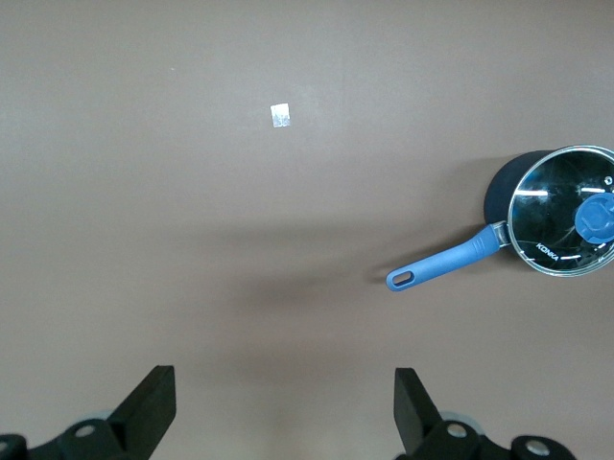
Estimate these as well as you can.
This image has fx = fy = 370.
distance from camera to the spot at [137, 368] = 615 mm
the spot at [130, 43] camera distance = 506 mm
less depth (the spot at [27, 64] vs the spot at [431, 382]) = the spot at [27, 64]
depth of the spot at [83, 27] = 502 mm
